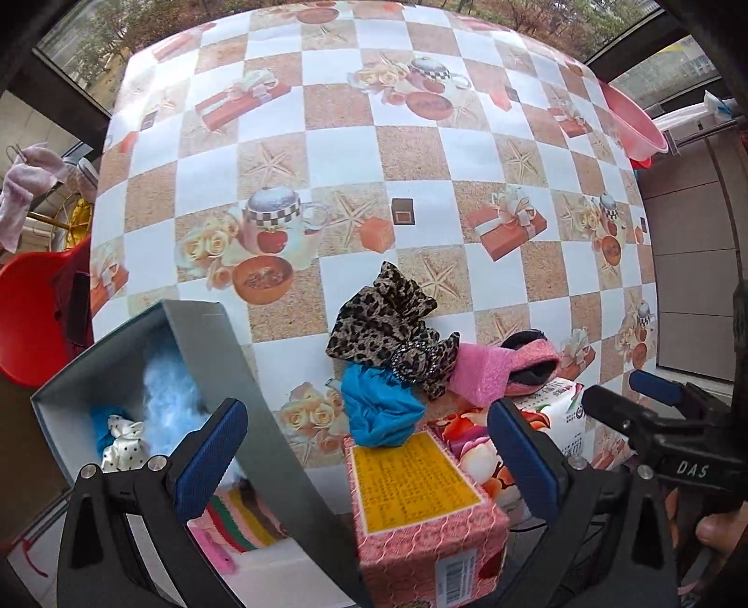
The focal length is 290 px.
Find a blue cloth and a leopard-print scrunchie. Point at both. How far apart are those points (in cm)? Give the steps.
Blue cloth: at (379, 412), depth ≈ 18.4 cm
Leopard-print scrunchie: at (388, 328), depth ≈ 20.2 cm
Difference in the image plane ≈ 5.6 cm
Depth difference = 20.2 − 18.4 = 1.8 cm
Straight-line distance = √(difference in the image plane² + depth difference²) = √(5.6² + 1.8²) = 5.9 cm
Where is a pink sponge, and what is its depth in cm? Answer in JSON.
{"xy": [482, 370], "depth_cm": 18.8}
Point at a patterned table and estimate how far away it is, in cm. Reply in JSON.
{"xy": [421, 155], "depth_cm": 23.8}
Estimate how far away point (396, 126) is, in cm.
23.3
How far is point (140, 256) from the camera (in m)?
0.209
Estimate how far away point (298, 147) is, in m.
0.223
